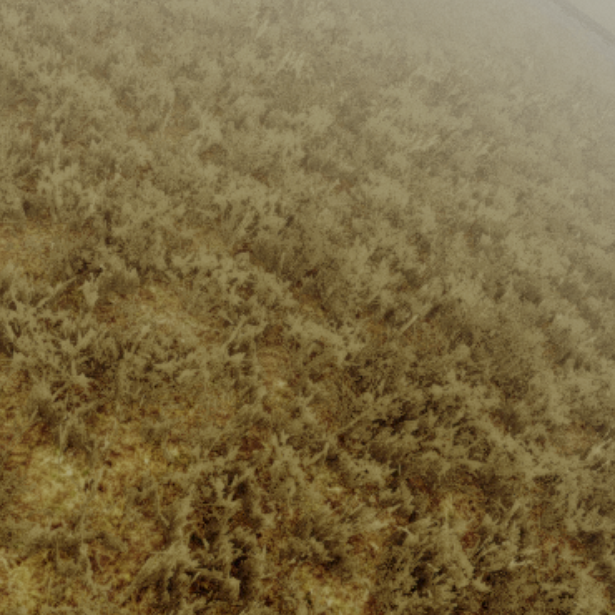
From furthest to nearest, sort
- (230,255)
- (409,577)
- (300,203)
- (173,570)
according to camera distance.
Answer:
(300,203), (230,255), (409,577), (173,570)

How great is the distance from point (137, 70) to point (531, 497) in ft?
18.7

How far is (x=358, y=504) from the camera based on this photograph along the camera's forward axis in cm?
423

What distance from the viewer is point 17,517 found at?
10.8ft

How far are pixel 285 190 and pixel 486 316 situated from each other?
8.14 ft

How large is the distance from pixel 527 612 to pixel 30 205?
189 inches

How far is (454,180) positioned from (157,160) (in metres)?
4.91

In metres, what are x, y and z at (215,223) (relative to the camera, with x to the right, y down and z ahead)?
(-0.86, -0.82, 5.00)

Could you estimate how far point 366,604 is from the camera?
152 inches

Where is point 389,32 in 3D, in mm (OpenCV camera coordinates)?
(1650, -5533, 9886)

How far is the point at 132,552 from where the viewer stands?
3.45 m

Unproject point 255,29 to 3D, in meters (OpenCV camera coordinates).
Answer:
(-0.75, -4.01, 7.16)

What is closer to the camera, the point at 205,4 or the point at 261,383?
the point at 261,383

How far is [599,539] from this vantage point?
4779 millimetres

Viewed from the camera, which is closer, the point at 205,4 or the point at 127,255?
the point at 127,255

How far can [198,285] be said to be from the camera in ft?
14.5

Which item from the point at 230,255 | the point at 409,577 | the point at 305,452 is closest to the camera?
the point at 409,577

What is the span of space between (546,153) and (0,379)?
9.67 metres

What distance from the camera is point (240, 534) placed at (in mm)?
3560

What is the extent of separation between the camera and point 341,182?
673 centimetres

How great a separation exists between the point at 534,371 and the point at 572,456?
90cm

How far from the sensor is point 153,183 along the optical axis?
17.4 ft

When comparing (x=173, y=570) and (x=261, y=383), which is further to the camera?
(x=261, y=383)
